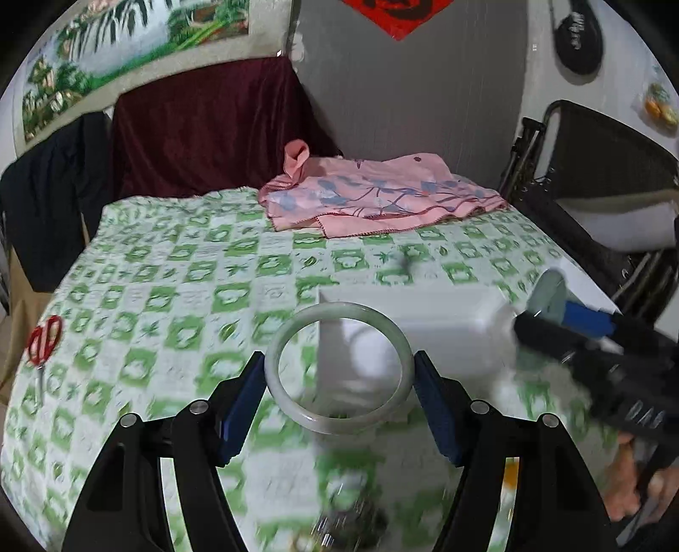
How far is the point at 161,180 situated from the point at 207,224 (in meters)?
0.23

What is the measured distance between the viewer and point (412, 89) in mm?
562

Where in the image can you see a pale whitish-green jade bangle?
(293, 336)

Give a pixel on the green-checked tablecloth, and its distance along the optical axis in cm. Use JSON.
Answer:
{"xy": [170, 276], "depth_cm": 28.4}

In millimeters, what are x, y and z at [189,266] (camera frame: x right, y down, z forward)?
(-198, -30, 301)

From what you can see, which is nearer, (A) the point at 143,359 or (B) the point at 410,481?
(B) the point at 410,481

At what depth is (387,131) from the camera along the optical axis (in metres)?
0.65

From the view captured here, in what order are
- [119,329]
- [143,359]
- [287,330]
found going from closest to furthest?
1. [287,330]
2. [143,359]
3. [119,329]

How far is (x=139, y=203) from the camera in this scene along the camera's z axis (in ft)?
1.37

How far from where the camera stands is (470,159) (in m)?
0.72

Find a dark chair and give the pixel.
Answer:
[603, 170]

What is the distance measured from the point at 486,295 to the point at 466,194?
366mm

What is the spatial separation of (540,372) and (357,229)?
298mm

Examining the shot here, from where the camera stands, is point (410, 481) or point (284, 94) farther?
point (284, 94)

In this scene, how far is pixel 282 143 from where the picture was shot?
44.6 cm

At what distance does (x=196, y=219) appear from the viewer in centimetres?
38.7

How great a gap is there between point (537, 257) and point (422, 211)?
0.750 feet

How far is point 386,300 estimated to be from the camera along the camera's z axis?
22.1cm

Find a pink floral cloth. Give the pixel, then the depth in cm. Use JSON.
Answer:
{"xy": [374, 195], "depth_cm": 44.0}

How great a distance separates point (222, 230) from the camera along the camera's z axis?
365 millimetres

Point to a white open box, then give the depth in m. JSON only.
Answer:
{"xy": [425, 306], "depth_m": 0.234}

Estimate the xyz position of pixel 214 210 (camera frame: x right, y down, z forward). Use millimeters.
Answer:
(-223, -139, 408)
